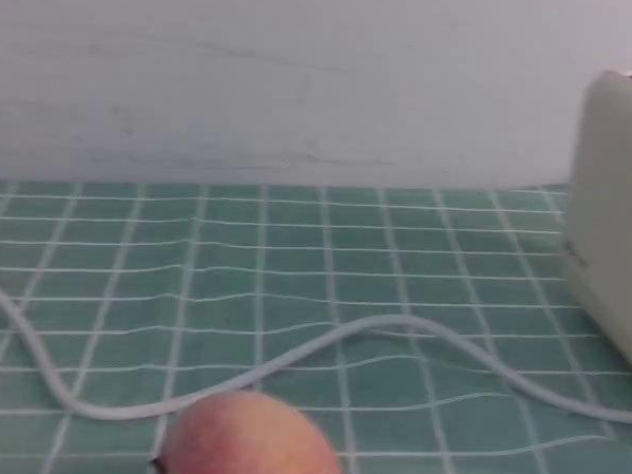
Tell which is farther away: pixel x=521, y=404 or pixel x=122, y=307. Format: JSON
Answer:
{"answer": "pixel x=122, y=307"}
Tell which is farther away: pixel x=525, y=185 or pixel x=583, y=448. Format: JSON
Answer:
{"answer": "pixel x=525, y=185"}
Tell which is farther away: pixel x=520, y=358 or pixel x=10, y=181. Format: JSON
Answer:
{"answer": "pixel x=10, y=181"}
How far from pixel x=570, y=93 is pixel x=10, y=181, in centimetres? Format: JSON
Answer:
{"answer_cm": 46.5}
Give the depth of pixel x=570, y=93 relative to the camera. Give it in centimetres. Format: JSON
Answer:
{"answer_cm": 78.7}
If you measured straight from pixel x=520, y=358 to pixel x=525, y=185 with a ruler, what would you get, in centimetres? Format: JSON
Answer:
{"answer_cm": 29.2}
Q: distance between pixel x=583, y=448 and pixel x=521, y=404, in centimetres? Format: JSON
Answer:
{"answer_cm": 4.4}
